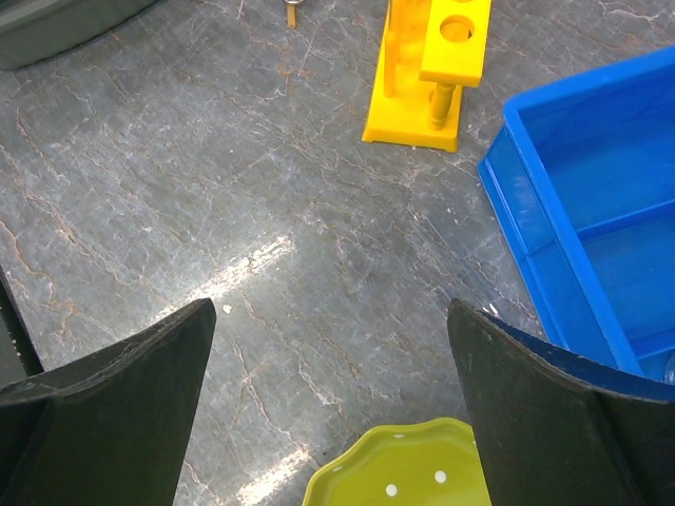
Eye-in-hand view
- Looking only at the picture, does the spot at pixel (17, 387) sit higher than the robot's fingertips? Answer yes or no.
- no
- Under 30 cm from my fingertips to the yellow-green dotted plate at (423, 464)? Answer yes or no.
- yes
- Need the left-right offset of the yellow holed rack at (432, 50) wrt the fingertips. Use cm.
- right by 6.6 cm
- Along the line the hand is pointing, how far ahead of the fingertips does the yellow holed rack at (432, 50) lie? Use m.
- about 0.188 m
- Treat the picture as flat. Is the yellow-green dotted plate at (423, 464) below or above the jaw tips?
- below
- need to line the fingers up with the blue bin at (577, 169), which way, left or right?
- right
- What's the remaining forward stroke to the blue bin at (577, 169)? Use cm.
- about 18.3 cm
